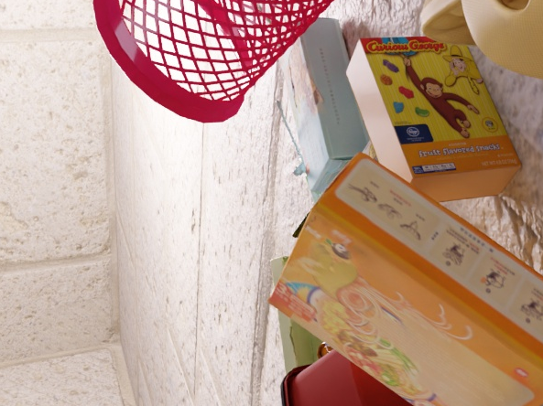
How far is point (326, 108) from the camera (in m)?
0.852
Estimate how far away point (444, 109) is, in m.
0.614
